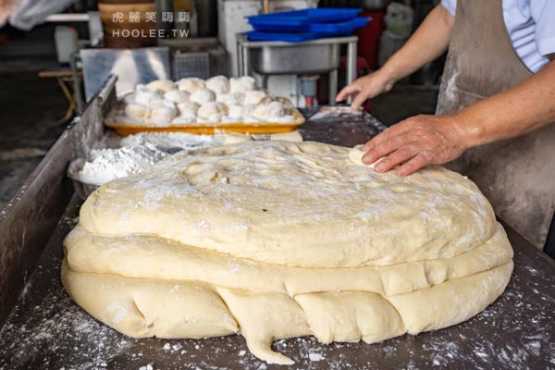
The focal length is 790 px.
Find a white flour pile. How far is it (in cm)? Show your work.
Location: (140, 154)
Edge pixels: (79, 173), (223, 136)
Span in the image = √((223 - 79)² + (173 - 136)²) = 149 px
Actual span ≈ 35.0 cm
Depth = focal length × actual span / span in the image = 790 × 35.0 / 149 = 185.6 cm
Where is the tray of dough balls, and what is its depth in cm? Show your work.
Location: (203, 107)
Edge pixels: (114, 107), (297, 109)
Span in the image = √((297 - 114)² + (109 - 107)²) = 183 px
Actual span ≈ 51.5 cm
Depth = focal length × actual span / span in the image = 790 × 51.5 / 183 = 222.3 cm
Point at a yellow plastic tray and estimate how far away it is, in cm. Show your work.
Location: (204, 127)
Edge pixels: (104, 123), (302, 123)
Span in the image = 302 - 104 = 198 px
Actual span ≈ 53.6 cm
Depth = focal length × actual span / span in the image = 790 × 53.6 / 198 = 213.9 cm
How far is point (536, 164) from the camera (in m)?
1.896
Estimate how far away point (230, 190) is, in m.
1.561
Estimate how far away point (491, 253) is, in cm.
156.5
